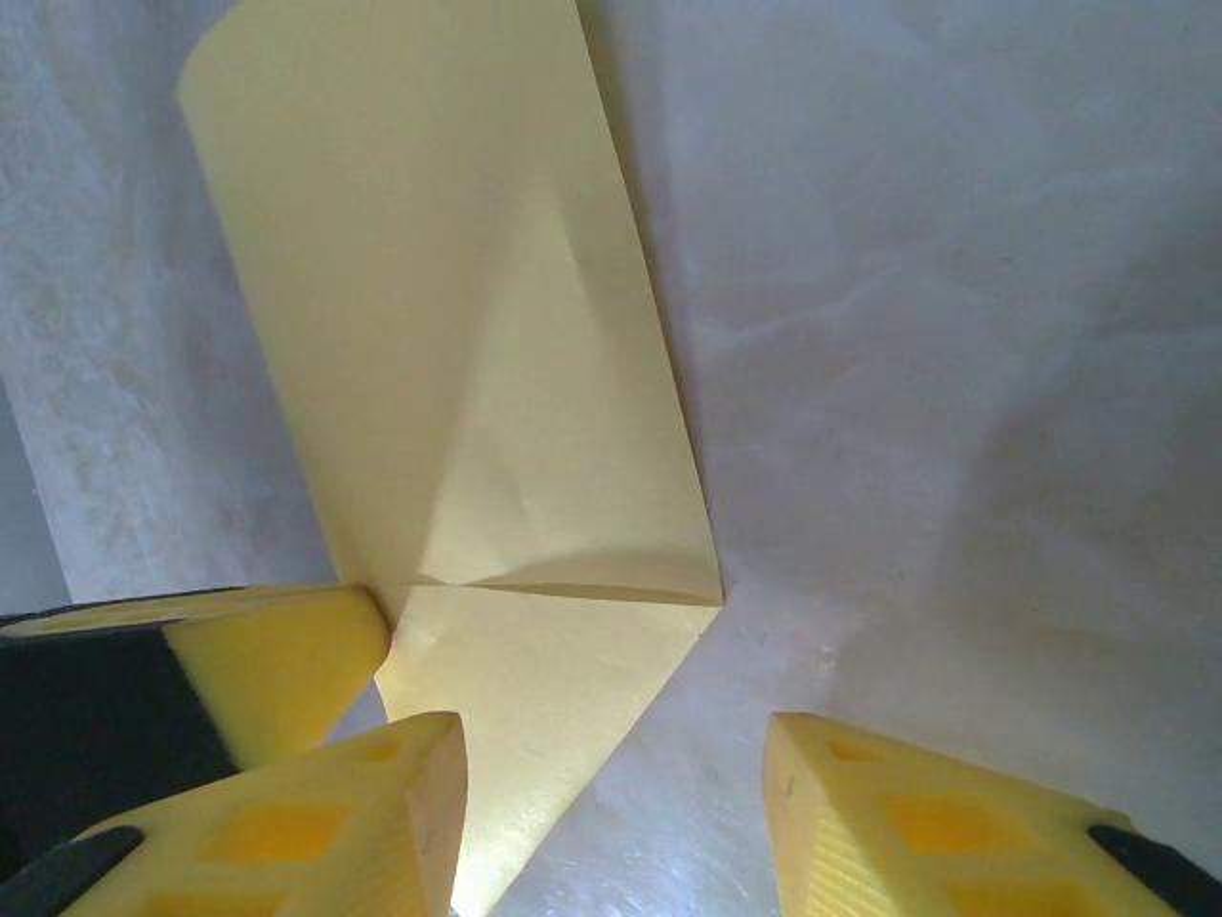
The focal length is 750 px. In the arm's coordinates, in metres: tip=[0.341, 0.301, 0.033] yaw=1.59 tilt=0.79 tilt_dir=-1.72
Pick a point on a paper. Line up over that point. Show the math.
Paper: at (409, 157)
Spot straight below the gripper: (720, 677)
Offset right in the image ≈ -0.066 m
Offset up in the image ≈ 0.072 m
Image right, in the arm's axes = (cos(yaw), sin(yaw)) = (cos(1.59), sin(1.59)) = (-0.019, 1.000)
Image up, in the arm's axes = (-sin(yaw), cos(yaw)) = (-1.000, -0.019)
Move = offset right · image right + offset up · image up = -0.066 · (-0.019, 1.000) + 0.072 · (-1.000, -0.019) = (-0.071, -0.067) m
Target = tip + move = (0.341, 0.301) + (-0.071, -0.067) = (0.270, 0.234) m
Distance to move = √((-0.071)² + (-0.067)²) = 0.098 m
Already lined up (within 0.02 m)? 0.098 ≥ 0.02, so no
